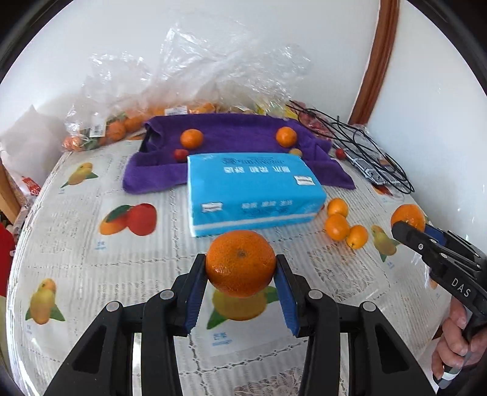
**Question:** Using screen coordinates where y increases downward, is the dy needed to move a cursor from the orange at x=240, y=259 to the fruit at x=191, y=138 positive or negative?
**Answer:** negative

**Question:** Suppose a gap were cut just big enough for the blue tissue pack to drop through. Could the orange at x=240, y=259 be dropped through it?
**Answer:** yes

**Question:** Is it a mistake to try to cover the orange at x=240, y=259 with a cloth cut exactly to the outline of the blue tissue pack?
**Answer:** no

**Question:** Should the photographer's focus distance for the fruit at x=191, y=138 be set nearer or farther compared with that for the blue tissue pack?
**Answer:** farther

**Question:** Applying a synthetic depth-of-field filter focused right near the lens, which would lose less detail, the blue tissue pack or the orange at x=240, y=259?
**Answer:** the orange

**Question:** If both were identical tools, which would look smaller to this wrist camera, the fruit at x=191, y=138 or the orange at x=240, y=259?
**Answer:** the fruit

